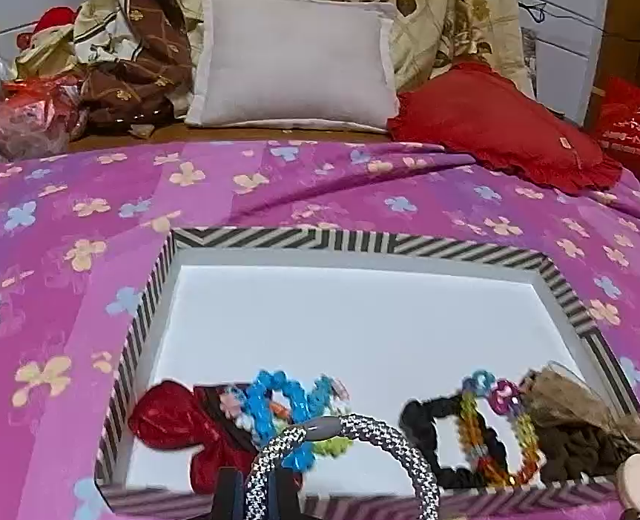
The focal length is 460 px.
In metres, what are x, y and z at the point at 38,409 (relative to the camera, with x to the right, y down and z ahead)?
(-0.175, 0.087, 0.234)

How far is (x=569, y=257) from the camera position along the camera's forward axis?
468 mm

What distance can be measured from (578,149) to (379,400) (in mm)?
639

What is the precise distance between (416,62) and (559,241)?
617mm

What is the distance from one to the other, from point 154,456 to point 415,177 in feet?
1.558

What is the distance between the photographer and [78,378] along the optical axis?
0.260 metres

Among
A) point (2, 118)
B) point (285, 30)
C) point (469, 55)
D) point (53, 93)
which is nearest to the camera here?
point (2, 118)

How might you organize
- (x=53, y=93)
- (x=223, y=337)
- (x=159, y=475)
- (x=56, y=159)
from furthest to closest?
1. (x=53, y=93)
2. (x=56, y=159)
3. (x=223, y=337)
4. (x=159, y=475)

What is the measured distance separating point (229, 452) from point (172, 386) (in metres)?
0.065

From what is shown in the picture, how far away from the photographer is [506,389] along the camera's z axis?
26.6 centimetres

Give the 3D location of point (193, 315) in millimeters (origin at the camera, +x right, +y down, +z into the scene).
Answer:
(-91, 39, 318)

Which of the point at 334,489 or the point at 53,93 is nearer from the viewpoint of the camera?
the point at 334,489

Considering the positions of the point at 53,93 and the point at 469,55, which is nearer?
the point at 53,93

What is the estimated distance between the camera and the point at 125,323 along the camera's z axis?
30.8cm

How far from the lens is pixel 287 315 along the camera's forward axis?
12.86 inches

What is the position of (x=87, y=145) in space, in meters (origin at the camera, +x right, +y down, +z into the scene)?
(-0.415, -0.234, 0.754)

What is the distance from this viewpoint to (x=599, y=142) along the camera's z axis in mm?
1112

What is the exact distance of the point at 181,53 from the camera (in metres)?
0.823

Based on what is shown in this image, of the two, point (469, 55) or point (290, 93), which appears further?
point (469, 55)

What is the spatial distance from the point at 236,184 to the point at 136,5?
554 millimetres

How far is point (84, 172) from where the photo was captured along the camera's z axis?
0.547m

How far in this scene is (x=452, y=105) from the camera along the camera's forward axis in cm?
76.6

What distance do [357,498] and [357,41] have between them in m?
0.916
